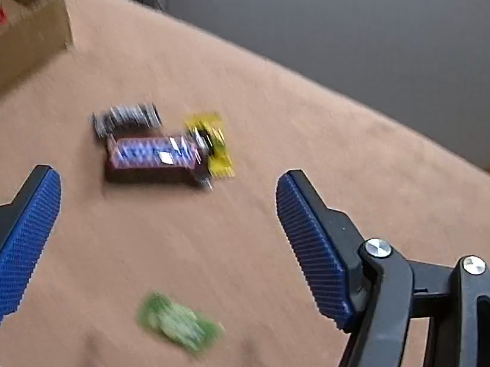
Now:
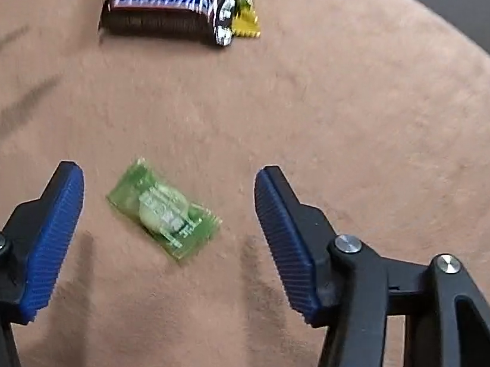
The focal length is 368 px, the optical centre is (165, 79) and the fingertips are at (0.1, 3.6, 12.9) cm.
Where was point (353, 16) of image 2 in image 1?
[309, 137]
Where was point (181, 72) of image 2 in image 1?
[173, 214]
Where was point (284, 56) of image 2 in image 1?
[254, 186]
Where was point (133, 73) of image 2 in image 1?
[135, 219]
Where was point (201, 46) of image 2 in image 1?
[186, 188]
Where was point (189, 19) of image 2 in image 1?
[176, 171]
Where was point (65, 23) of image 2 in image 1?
[68, 175]
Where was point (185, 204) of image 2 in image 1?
[194, 317]
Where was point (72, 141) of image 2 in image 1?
[97, 280]
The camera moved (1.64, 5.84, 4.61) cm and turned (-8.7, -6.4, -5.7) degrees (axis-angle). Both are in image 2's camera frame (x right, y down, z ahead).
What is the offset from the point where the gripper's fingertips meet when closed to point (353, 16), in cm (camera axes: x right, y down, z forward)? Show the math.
Same point in image 1: (309, 137)
Lens distortion: too large to triangulate
Depth by eye ≈ 21.3 cm
Right of the camera ≈ 12.1 cm
Down from the camera ≈ -4.1 cm
Offset = (right, down, depth) − fingertips = (12.1, -4.1, 21.3) − (0.1, 3.6, 12.9) = (12.0, -7.7, 8.4) cm
Between the fingers? no
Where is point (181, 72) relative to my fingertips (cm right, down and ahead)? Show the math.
Same point in image 1: (173, 214)
Lens distortion: too large to triangulate
Depth by eye ≈ 19.5 cm
Right of the camera = (x − centre x) × depth / focal length = (181 − 165) × 19.5 / 368 = 0.8 cm
Down from the camera = (y − centre y) × depth / focal length = (72 − 79) × 19.5 / 368 = -0.4 cm
Offset = (right, down, depth) − fingertips = (0.8, -0.4, 19.5) − (0.1, 3.6, 12.9) = (0.7, -4.0, 6.6) cm
Between the fingers? no
